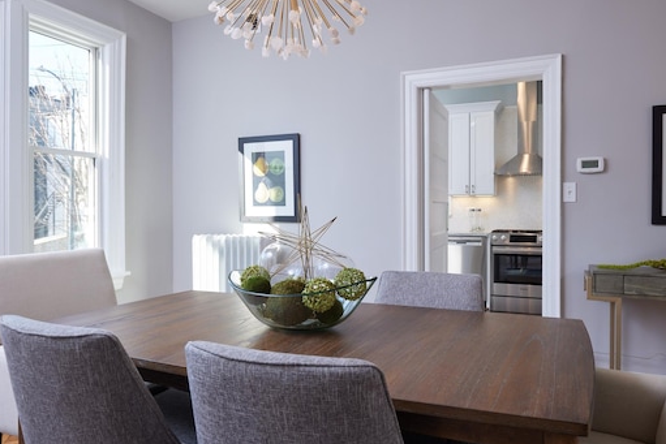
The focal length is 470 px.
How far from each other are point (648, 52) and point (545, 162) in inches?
32.0

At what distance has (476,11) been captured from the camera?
2964 mm

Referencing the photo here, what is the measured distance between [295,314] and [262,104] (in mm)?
2655

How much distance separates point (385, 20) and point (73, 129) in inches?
90.5

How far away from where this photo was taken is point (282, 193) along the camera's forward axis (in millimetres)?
3663

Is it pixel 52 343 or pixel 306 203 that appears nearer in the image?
pixel 52 343

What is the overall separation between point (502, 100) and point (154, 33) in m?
3.56

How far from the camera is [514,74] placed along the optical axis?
2.86 m

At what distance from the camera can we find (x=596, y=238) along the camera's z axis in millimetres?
2704

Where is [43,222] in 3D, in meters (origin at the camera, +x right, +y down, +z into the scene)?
(-1.88, 0.00, 3.22)

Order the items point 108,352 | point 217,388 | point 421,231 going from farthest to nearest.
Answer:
point 421,231 > point 108,352 > point 217,388

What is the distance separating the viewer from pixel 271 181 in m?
3.69

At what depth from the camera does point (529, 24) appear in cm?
282

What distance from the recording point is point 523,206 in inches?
203

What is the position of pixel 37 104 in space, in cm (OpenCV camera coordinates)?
(-190, -76, 316)

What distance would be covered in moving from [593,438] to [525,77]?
2.26 metres

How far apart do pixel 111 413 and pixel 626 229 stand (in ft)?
8.93

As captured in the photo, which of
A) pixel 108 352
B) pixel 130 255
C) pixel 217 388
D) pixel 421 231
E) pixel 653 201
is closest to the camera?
pixel 217 388

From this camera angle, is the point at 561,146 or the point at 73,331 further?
the point at 561,146

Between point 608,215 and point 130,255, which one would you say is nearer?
point 608,215

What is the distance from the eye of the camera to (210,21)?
3884 mm

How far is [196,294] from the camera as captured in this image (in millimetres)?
2171

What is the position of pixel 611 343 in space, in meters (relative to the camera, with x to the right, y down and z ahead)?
(1.49, 0.65, 2.44)
